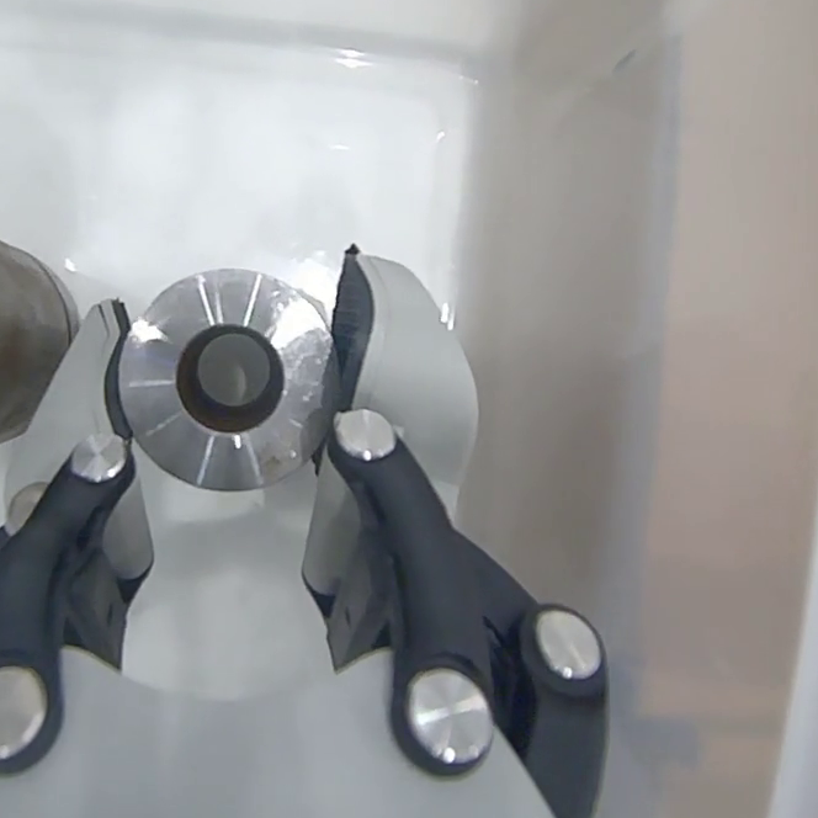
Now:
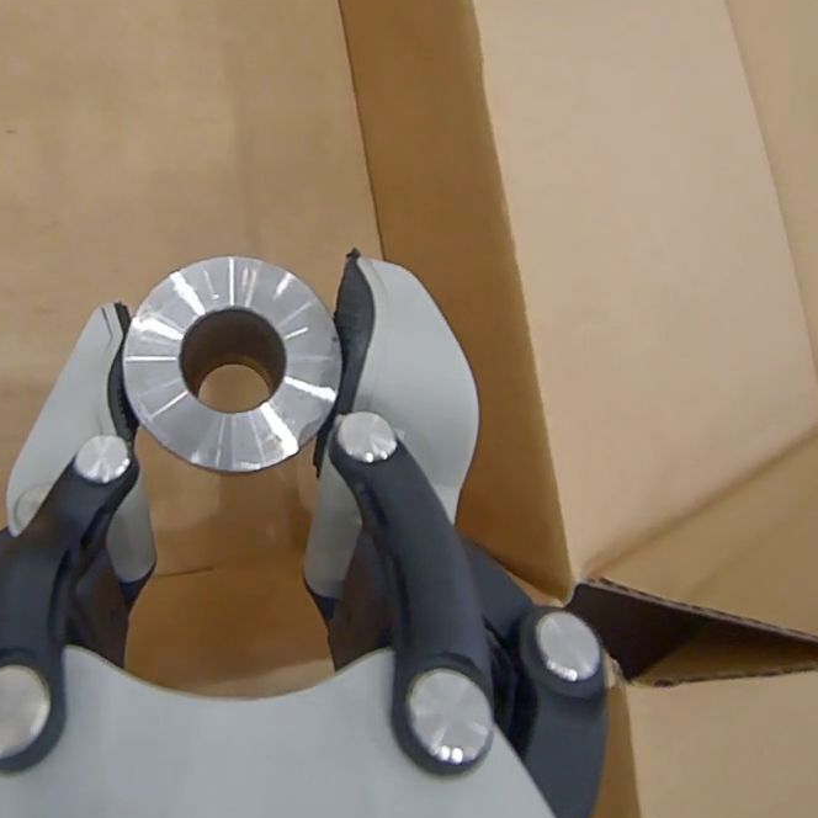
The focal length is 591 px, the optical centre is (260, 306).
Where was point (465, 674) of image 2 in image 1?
on the gripper
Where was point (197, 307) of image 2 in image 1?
moved
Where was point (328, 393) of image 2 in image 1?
moved
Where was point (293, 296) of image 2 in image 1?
moved
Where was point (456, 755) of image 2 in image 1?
on the gripper
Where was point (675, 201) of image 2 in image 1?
out of view
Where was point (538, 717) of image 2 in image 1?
on the gripper
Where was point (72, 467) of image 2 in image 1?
on the gripper
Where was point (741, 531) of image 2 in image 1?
out of view
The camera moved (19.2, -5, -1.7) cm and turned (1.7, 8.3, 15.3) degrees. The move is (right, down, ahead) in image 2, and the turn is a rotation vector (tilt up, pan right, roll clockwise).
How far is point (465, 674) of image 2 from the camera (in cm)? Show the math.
In image 1: it moves with the camera, so can't triangulate
Estimated depth ≈ 6.1 cm
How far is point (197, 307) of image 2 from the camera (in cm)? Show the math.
In image 1: it moved, so can't triangulate
Estimated depth ≈ 11.1 cm
